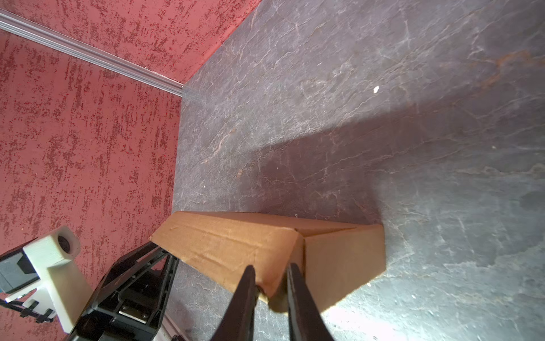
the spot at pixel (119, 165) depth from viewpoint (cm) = 62.7
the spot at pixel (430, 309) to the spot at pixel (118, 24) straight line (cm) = 79.7
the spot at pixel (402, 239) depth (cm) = 18.7
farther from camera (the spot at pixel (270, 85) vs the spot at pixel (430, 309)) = spot at pixel (270, 85)
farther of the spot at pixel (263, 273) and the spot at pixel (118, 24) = spot at pixel (118, 24)
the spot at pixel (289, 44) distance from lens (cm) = 33.7
